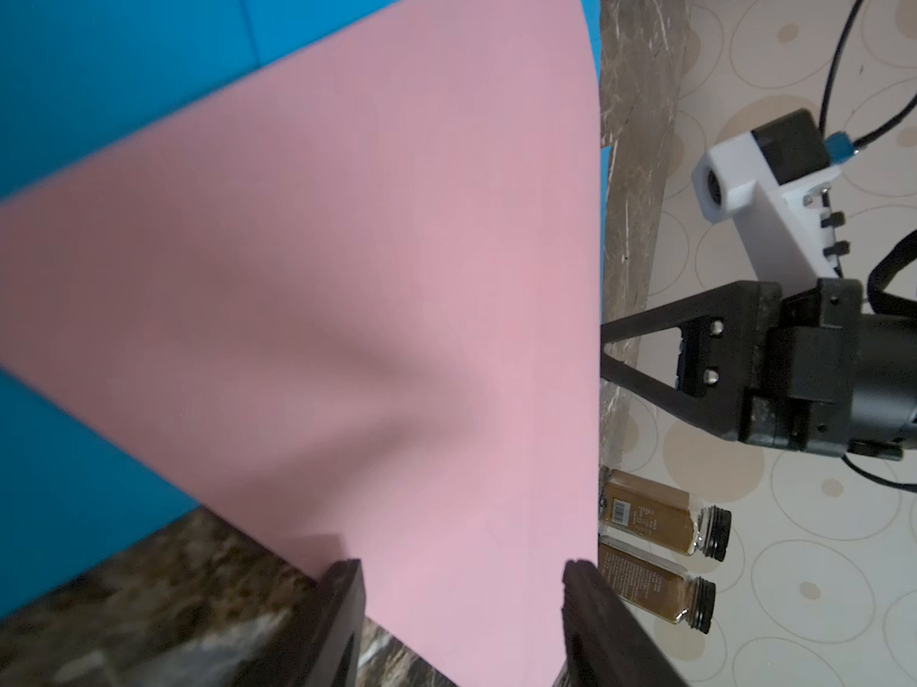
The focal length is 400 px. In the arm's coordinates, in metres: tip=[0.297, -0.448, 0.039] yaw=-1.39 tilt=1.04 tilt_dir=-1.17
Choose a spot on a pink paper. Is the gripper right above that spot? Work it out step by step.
Pink paper: pixel (298, 291)
Where the gripper would land: (388, 542)
Offset right in the image ≈ -0.019 m
Offset up in the image ≈ 0.064 m
Image right, in the arm's axes = (cos(yaw), sin(yaw)) = (cos(-1.39), sin(-1.39)) = (0.180, -0.984)
Image up, in the arm's axes = (-sin(yaw), cos(yaw)) = (0.984, 0.180)
Move = offset right × image right + offset up × image up = -0.019 × (0.180, -0.984) + 0.064 × (0.984, 0.180) = (0.060, 0.030) m
New position = tip + move = (0.297, -0.448) + (0.060, 0.030) = (0.357, -0.418) m
Distance to move = √(0.060² + 0.030²) = 0.067 m
Lined up (within 0.02 m)? 0.067 ≥ 0.02, so no
